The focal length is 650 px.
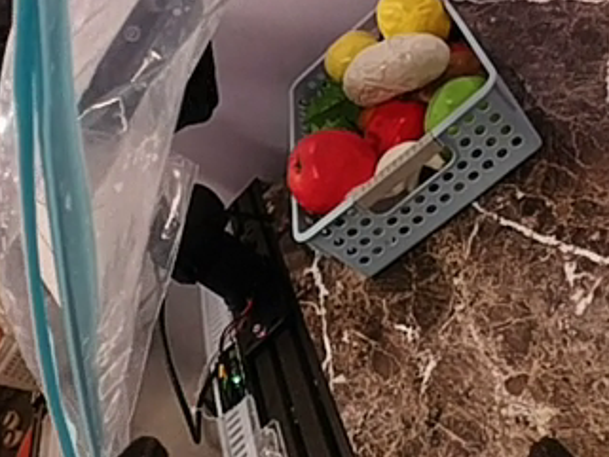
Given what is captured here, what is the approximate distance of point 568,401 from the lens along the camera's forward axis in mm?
353

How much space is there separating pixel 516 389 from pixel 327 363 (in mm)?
196

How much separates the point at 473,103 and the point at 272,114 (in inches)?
16.94

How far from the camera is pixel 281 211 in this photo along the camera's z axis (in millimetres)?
774

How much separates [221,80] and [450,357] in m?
0.501

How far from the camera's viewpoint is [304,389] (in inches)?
21.65

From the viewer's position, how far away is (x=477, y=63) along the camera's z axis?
53.0 centimetres

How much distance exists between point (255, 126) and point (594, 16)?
0.459 metres

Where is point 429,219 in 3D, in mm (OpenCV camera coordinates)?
(102, -7, 524)

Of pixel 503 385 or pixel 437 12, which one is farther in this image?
pixel 437 12

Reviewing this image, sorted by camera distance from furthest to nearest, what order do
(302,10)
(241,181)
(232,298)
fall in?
(241,181) > (302,10) > (232,298)

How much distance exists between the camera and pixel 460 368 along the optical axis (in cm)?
43.5

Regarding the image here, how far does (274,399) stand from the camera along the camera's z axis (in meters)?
0.571

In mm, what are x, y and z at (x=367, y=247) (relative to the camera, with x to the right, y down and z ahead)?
(51, 16, 535)

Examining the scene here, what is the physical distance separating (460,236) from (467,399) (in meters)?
0.146

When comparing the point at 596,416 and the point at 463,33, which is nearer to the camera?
the point at 596,416

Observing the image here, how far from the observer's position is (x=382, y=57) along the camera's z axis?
1.737ft

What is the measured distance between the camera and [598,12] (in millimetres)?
522

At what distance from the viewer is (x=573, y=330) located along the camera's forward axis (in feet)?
1.239

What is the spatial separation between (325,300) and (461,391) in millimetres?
208

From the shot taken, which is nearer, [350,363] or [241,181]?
[350,363]

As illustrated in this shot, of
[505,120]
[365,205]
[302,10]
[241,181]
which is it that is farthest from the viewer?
[241,181]

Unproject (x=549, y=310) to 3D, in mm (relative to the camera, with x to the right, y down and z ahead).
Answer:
(158, 56, 402)
